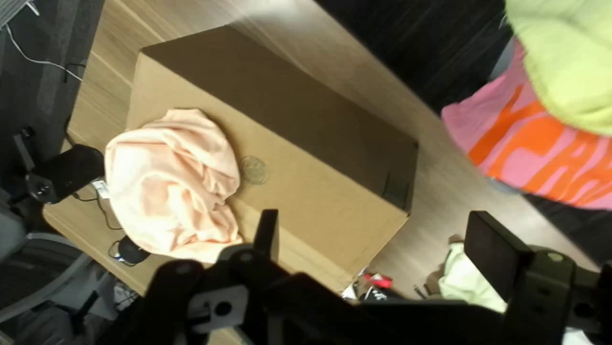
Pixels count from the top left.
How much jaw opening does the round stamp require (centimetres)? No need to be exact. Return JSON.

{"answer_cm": 4}

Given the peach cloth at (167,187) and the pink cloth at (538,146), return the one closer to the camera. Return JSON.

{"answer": "pink cloth"}

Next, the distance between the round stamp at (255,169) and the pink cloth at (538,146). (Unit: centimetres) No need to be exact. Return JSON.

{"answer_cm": 37}

